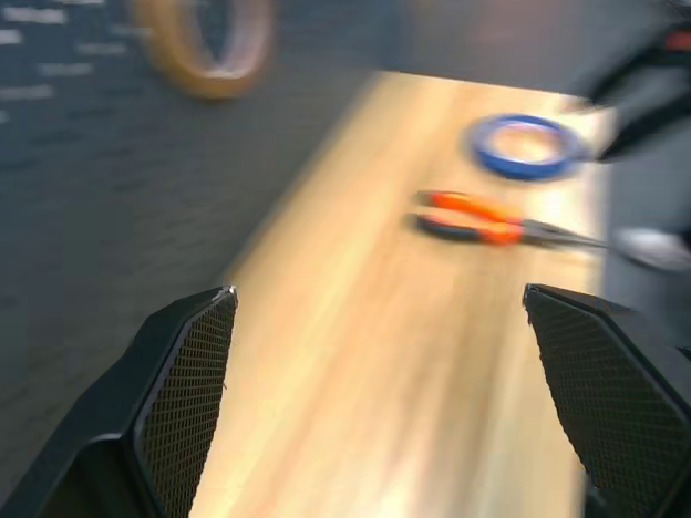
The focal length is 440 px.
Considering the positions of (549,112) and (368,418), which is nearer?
(368,418)

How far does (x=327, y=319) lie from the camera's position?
344mm

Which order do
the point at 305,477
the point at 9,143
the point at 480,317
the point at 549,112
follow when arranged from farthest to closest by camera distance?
the point at 549,112
the point at 480,317
the point at 305,477
the point at 9,143

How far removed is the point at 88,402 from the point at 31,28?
0.634ft

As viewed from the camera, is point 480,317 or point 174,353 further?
point 480,317

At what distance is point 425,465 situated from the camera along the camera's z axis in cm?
26.9

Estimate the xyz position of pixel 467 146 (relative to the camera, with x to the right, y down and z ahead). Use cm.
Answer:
(13.4, -12.4, 47.9)

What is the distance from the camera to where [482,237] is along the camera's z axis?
0.385m

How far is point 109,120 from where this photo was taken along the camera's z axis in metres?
0.224

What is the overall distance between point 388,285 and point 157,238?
0.588 feet

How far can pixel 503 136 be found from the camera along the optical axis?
48.5cm

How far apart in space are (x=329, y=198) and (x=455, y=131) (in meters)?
0.178

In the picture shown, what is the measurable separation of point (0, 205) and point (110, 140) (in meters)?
0.062

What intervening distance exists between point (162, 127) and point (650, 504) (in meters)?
0.271

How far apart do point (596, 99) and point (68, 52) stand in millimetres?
387

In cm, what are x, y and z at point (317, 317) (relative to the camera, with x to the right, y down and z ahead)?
(-2.2, 4.6, 34.6)

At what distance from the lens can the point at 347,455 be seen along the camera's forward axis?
27.7 cm

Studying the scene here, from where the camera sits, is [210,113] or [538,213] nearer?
[210,113]

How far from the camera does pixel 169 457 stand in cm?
6.6

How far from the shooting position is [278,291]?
363 mm

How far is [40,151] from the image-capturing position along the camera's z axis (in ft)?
0.646

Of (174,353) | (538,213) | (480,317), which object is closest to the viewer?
(174,353)

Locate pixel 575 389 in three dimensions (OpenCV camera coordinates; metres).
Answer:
(0.045, 0.025, 0.084)
